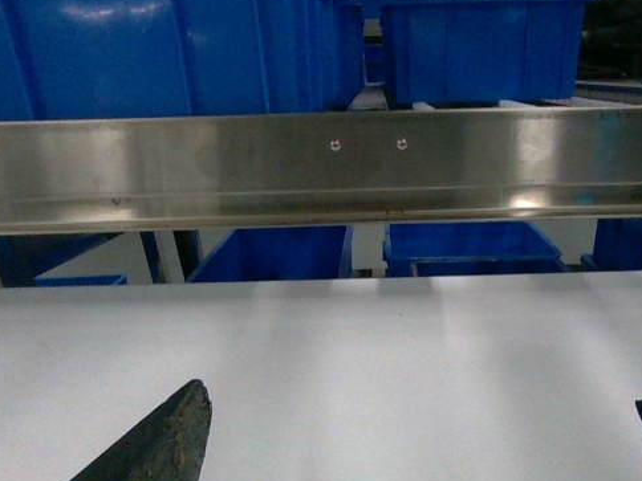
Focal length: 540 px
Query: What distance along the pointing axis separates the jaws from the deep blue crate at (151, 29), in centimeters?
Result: 39.5 cm
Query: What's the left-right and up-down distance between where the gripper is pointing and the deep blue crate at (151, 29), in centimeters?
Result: 19.2 cm left, 2.6 cm up
